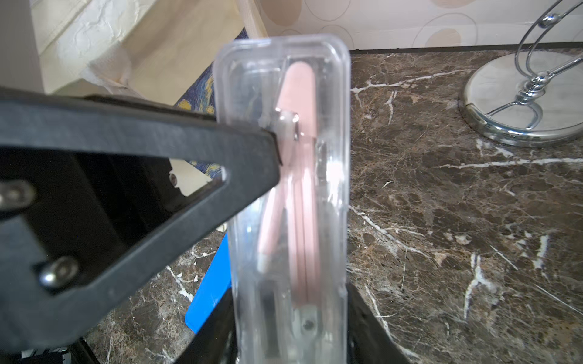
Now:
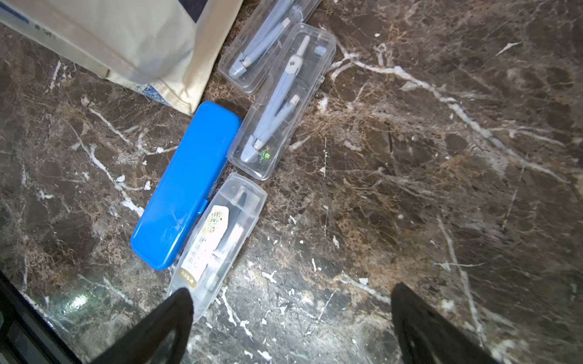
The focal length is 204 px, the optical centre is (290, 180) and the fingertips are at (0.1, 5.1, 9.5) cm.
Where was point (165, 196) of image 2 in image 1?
[207, 285]
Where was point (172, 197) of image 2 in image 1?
[211, 285]
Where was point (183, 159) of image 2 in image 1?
[219, 262]
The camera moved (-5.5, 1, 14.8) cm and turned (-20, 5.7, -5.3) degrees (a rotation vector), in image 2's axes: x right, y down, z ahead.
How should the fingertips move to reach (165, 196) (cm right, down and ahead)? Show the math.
Match in image 1: (207, 285)
Lens distortion: small
Corrected for the turn = (207, 285) rotated by (20, -5.7, 5.3) degrees = (186, 200)
Shift in x = 186 − 165 = 21 px
Pixels from centre = 186 − 290 = -104 px
Depth = (focal length × move right − pixels from centre × move ahead) ÷ shift = (204 × (-5.5) − (-104) × 14.8) ÷ 21 = (-1122 − (-1539.2)) ÷ 21 = 417.2 ÷ 21 = 19.9 cm
Right of the camera ≈ -12.2 cm
Down from the camera ≈ 1.4 cm
From the fingertips = (right, down, depth) − fingertips = (-12.2, 1.4, 19.9) − (0.1, 5.1, 9.5) = (-12.3, -3.7, 10.4) cm
Between the fingers? no
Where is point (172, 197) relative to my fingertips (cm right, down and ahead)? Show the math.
Match in image 1: (211, 285)
Lens distortion: small
Corrected for the turn = (211, 285) rotated by (20, -5.7, 5.3) degrees = (190, 201)
Shift in x = 190 − 172 = 18 px
Pixels from centre = 190 − 290 = -100 px
Depth = (focal length × move right − pixels from centre × move ahead) ÷ shift = (204 × (-5.5) − (-100) × 14.8) ÷ 18 = (-1122 − (-1480)) ÷ 18 = 358 ÷ 18 = 19.9 cm
Right of the camera ≈ -11.5 cm
Down from the camera ≈ 1.5 cm
From the fingertips = (right, down, depth) − fingertips = (-11.5, 1.5, 19.9) − (0.1, 5.1, 9.5) = (-11.6, -3.6, 10.4) cm
Between the fingers? no
